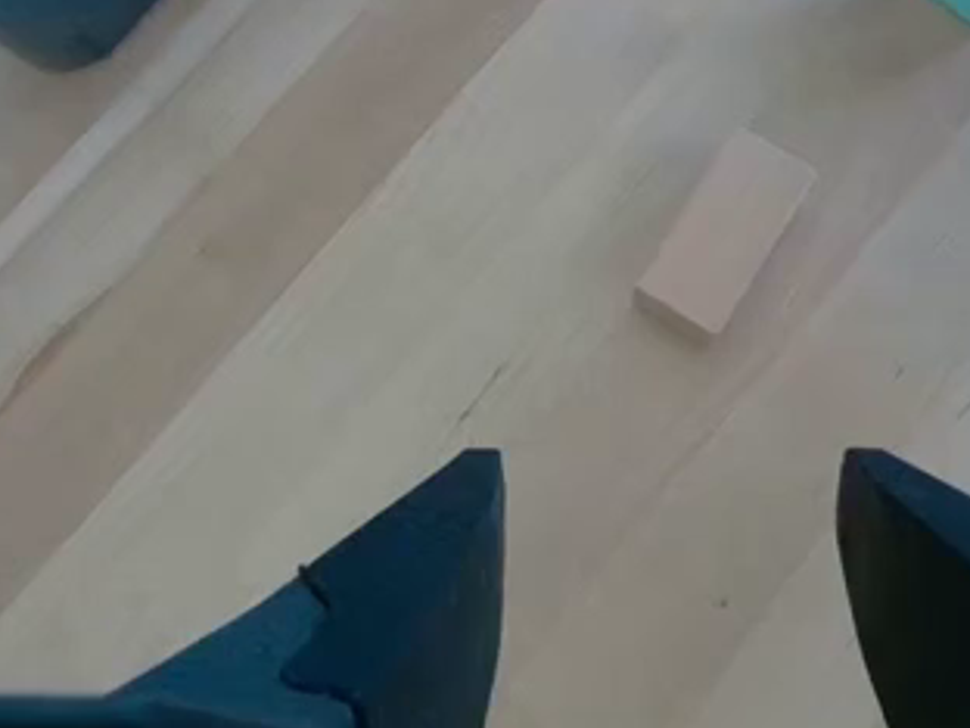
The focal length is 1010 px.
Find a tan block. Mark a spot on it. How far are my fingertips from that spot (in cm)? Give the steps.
Where the fingertips would meet: pixel (662, 508), depth ≈ 11.0 cm
Tan block: pixel (722, 231), depth ≈ 31.5 cm
Ahead = object depth - fingertip depth = 31.5 - 11.0 = 20.5 cm
Right of the fingertips ≈ 3.8 cm
Down from the fingertips ≈ -5.0 cm
Distance = √(ahead² + right² + down²) = √(20.5² + 3.8² + (-5.0)²) = 21.4 cm
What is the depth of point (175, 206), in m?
0.35
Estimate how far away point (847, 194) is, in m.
0.34
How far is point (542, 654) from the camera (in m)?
0.32
